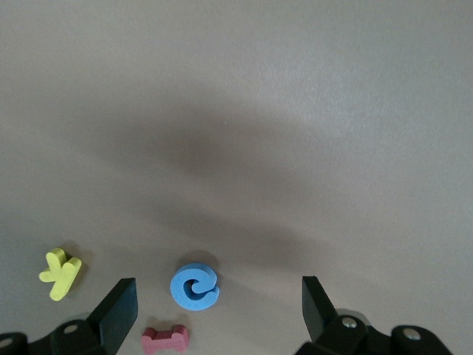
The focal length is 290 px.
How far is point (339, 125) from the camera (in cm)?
16.5
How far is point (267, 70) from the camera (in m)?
0.162
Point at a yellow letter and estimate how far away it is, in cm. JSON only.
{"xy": [60, 274], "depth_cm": 19.3}
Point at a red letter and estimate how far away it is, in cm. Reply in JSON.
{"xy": [166, 338], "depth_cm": 19.9}
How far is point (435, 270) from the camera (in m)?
0.180
